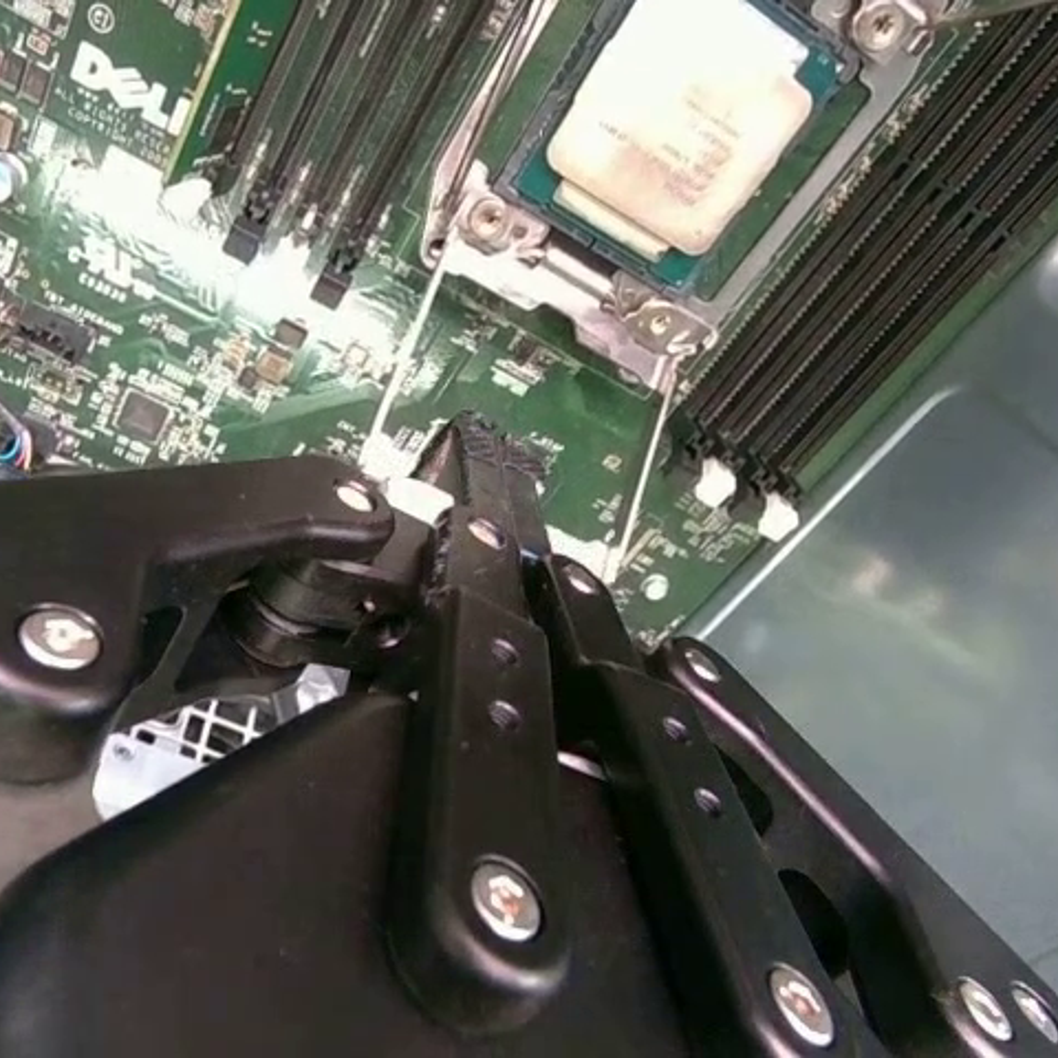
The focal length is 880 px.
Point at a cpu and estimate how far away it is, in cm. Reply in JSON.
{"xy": [693, 122], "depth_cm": 17.5}
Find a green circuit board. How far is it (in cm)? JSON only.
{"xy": [155, 351], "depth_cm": 21.2}
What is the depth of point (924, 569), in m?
0.19
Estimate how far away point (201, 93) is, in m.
0.15
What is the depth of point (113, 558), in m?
0.08
